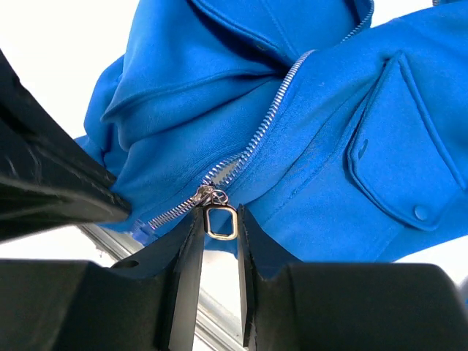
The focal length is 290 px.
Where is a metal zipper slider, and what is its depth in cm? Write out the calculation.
Location: (218, 200)
Opposite edges: (220, 190), (220, 240)
Apparent span = 240 - 190 = 50 px
Real span ≈ 2.6 cm
Depth = focal length · real span / apparent span = 290 · 2.6 / 50 = 15.1 cm
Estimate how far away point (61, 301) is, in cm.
3.1
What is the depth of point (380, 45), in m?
0.18
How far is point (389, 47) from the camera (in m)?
0.18
